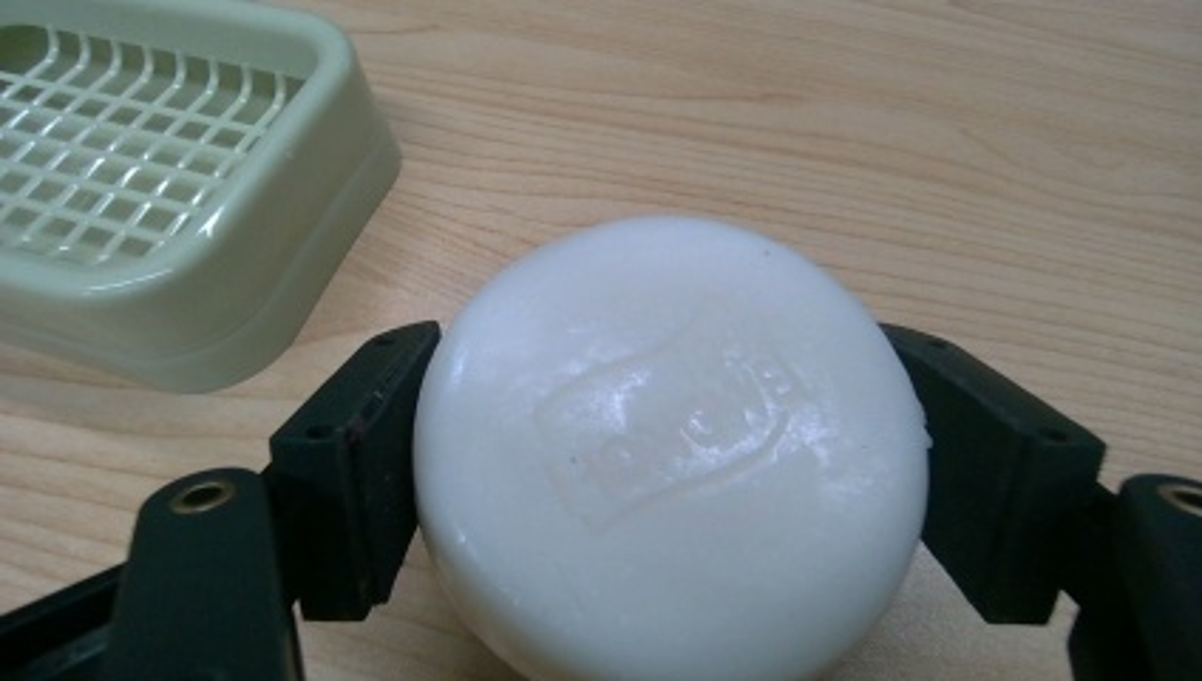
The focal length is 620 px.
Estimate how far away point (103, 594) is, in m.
0.060
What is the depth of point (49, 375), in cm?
13.2
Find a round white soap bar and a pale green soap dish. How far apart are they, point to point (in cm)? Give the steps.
Round white soap bar: pixel (670, 441), depth ≈ 6.8 cm
Pale green soap dish: pixel (202, 157), depth ≈ 14.3 cm
Difference across the image ≈ 11.4 cm
Depth difference = 14.3 − 6.8 = 7.5 cm
Straight-line distance = √(difference across the image² + depth difference²) = √(11.4² + 7.5²) = 13.6 cm
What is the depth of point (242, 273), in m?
0.118
